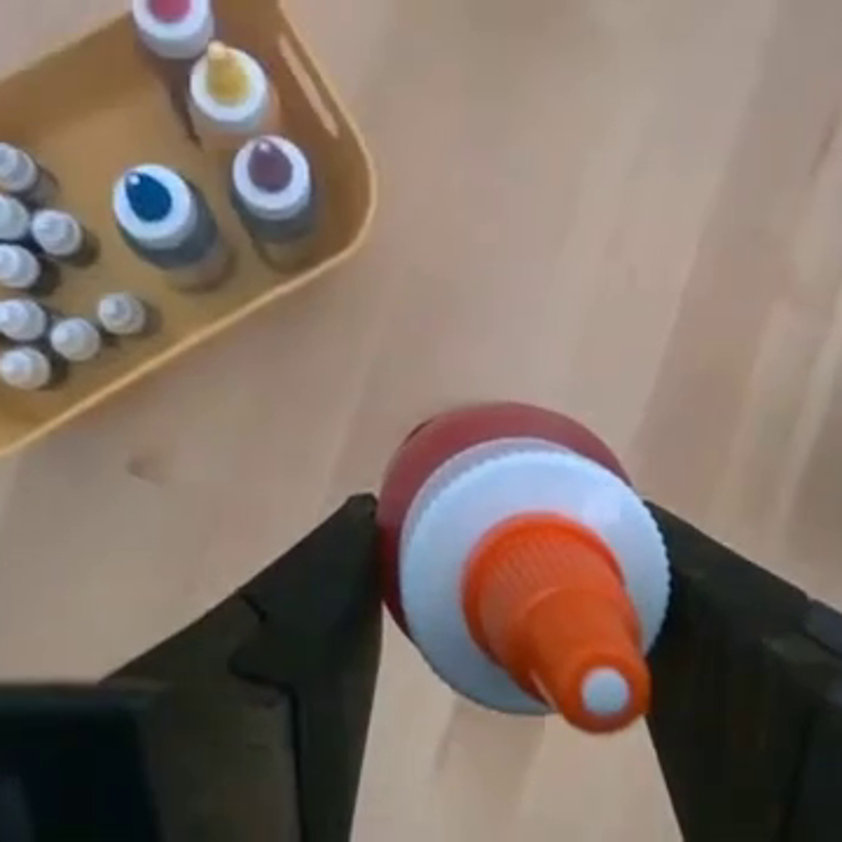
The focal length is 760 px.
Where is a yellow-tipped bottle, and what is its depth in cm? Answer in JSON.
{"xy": [232, 97], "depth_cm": 26.4}
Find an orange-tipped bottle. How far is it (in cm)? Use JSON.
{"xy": [529, 574], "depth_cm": 7.0}
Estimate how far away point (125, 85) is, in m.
0.343
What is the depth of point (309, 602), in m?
0.073
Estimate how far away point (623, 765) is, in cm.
37.8
